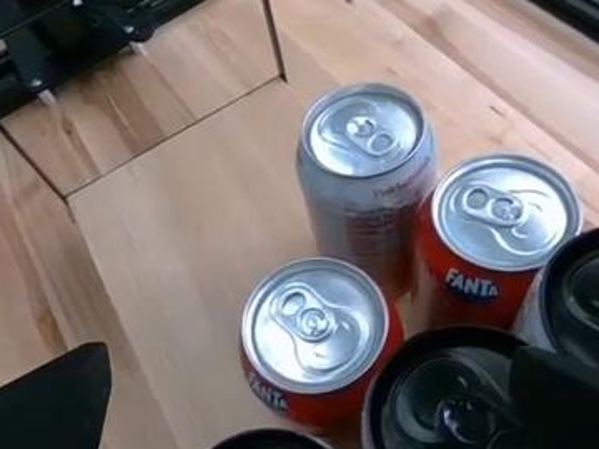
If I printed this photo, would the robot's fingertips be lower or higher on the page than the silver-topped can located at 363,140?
Lower.
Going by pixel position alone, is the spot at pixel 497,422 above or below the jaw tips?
Below.
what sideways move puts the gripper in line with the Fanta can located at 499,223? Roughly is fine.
75mm right.
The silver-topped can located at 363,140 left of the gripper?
No.
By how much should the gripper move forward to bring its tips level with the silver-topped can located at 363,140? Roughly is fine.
Roughly 149mm.
